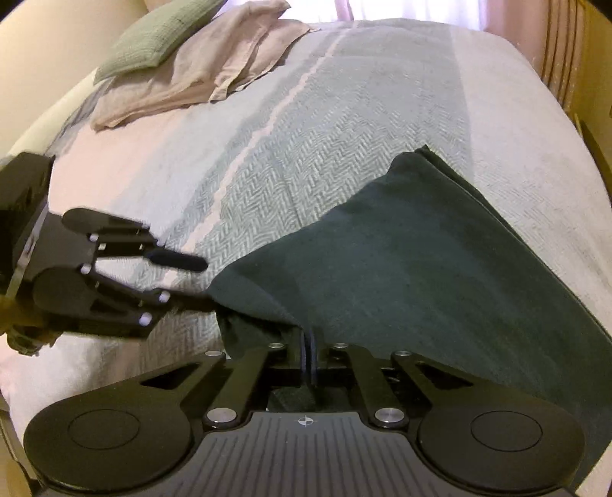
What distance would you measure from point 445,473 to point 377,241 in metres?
0.22

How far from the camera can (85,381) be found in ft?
0.88

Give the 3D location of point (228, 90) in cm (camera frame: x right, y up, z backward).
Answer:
(-16.2, 39.8, -56.9)

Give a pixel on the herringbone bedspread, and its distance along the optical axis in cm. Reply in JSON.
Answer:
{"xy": [306, 145], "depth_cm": 38.0}

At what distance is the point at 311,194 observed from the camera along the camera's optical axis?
1.062 ft

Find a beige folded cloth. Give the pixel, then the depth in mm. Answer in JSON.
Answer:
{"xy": [191, 72], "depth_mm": 551}

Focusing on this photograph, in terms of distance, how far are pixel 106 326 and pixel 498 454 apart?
20.6cm

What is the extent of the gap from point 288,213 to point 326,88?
32.4 centimetres

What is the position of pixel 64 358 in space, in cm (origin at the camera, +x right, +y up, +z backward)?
(-33.9, -14.2, -29.5)

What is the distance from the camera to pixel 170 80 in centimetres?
59.2

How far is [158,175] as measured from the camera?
18.65 inches

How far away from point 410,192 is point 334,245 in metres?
0.10

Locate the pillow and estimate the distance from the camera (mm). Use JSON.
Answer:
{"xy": [160, 34], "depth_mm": 516}

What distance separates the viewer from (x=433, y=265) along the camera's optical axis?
0.20 m

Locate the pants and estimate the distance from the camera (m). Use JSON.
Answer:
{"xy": [402, 267], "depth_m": 0.199}

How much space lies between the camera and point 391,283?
193 millimetres

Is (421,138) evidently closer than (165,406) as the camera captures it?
No

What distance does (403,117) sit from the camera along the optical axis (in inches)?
14.21

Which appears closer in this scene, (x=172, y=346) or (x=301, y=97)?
(x=172, y=346)

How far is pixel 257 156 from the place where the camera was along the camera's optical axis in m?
0.40

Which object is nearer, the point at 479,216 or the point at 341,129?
the point at 479,216
